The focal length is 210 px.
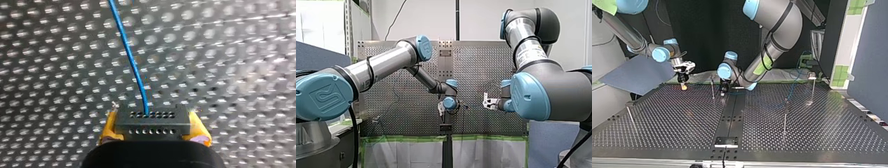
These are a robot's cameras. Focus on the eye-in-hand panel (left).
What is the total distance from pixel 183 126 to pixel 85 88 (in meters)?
0.16

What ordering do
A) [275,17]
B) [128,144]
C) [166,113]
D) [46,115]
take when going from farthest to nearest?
[46,115], [275,17], [166,113], [128,144]

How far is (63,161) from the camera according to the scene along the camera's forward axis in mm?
281

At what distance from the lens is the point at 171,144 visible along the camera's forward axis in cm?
8.3

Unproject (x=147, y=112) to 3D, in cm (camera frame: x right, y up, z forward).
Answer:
(-0.1, -1.3, 12.2)

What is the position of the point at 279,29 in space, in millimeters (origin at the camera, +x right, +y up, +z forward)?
(125, 58, 203)

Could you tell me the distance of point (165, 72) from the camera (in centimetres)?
22.8

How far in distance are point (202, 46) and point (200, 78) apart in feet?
0.11

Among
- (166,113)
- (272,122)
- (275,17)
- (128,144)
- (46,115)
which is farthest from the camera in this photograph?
(46,115)

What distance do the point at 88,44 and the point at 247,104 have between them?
0.18 metres

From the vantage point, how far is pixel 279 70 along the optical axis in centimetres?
21.5

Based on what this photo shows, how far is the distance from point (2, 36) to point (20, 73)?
0.04 metres

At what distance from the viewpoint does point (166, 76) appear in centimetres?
22.9

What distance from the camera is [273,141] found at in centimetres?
23.9

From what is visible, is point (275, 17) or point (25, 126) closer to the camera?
point (275, 17)

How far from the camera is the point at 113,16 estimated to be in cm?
21.6

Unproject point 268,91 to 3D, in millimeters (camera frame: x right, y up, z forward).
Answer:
(126, -2, 222)

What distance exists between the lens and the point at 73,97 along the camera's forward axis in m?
0.25

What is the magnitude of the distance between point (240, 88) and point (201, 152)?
6.56 inches

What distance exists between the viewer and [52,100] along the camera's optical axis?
0.25 meters

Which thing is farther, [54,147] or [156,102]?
[54,147]

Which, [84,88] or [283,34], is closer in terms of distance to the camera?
[283,34]
